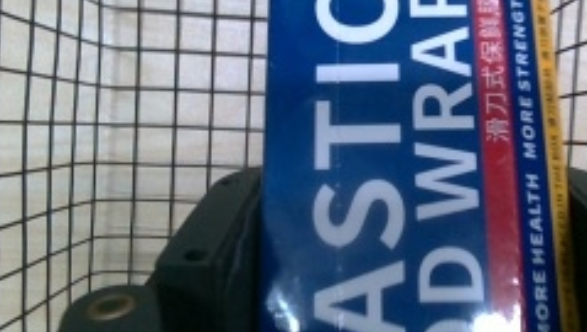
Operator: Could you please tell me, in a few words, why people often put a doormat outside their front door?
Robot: To wipe dirty shoes
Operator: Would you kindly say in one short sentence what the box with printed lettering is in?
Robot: The box is in a wire basket.
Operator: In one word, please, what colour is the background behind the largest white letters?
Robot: Blue
Operator: Order the point at (42, 197) and the plastic wrap box @ (406, 173) by distance to the camera: which is closest?
Robot: plastic wrap box @ (406, 173)
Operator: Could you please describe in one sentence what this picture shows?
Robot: A close-up of a blue box of plastic food wrap in a dark wire basket, with part of a black gripper in view.
